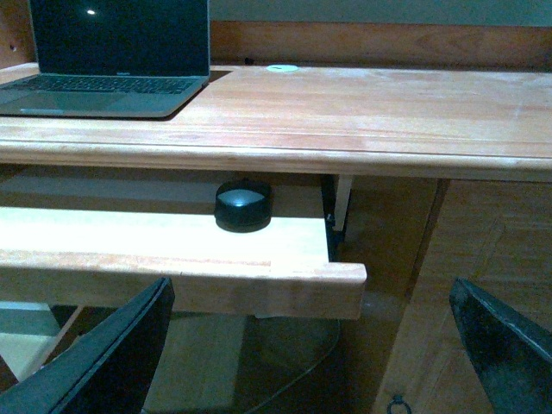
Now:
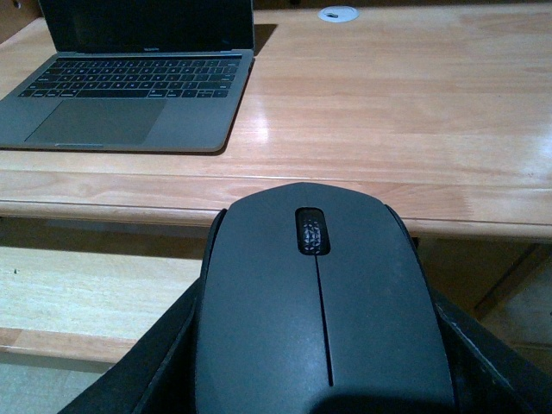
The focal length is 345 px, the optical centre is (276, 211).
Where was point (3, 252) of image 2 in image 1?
out of view
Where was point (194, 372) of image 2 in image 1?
on the gripper
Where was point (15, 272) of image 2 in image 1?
out of view
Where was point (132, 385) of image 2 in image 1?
on the gripper
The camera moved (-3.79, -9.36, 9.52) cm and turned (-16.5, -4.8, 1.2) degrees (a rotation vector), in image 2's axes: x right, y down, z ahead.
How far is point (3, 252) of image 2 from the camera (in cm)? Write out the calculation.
Match in image 1: out of view, so can't triangulate
Depth by eye: about 38.3 cm
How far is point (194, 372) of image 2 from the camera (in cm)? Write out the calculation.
Match in image 1: it moves with the camera, so can't triangulate
Depth by eye: about 7.0 cm
